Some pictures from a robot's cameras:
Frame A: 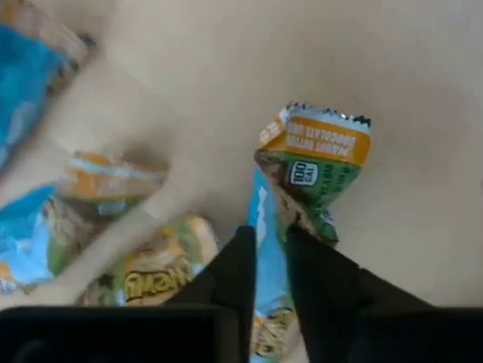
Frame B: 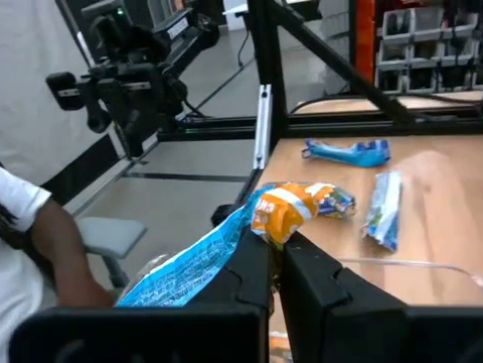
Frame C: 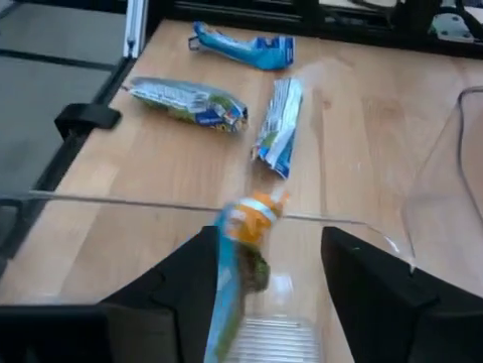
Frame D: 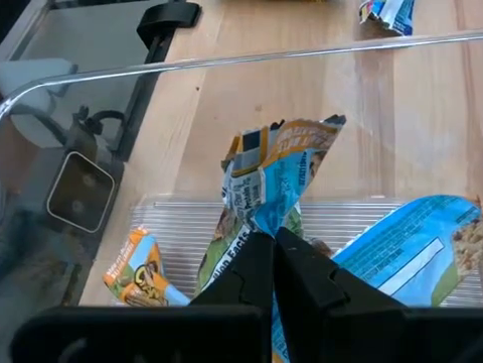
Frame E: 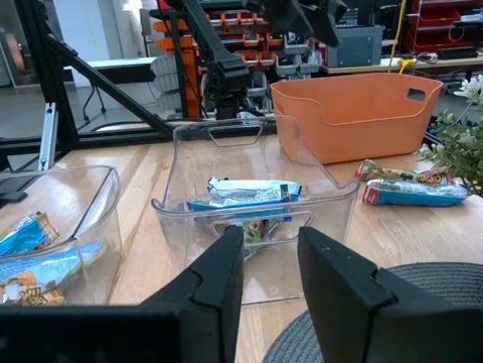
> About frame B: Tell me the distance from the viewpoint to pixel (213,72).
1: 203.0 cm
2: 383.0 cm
2
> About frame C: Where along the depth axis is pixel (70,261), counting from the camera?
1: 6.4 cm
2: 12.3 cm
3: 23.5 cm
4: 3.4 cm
3
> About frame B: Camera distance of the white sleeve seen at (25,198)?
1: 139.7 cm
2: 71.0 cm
2
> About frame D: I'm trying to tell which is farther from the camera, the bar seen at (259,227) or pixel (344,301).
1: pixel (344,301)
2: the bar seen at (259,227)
2
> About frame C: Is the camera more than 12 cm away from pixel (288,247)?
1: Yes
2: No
1
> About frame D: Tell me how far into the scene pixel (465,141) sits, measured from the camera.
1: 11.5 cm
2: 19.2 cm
2
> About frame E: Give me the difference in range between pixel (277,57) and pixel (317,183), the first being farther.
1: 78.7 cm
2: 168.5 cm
2
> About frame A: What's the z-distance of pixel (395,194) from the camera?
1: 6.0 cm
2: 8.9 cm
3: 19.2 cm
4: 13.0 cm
4
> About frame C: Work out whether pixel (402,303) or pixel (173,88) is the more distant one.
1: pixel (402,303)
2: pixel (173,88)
2
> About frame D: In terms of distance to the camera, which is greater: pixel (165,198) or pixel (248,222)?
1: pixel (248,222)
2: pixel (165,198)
2
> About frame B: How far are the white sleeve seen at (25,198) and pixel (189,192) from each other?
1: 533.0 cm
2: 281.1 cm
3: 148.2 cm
3
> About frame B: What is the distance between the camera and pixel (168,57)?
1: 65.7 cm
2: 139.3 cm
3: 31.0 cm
1
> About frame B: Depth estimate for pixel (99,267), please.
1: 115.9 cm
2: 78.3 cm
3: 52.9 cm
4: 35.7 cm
2
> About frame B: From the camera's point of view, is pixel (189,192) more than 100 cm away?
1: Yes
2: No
1
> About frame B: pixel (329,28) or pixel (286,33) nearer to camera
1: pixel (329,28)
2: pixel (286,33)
2
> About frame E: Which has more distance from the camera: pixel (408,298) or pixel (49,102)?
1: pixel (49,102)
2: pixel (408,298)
1
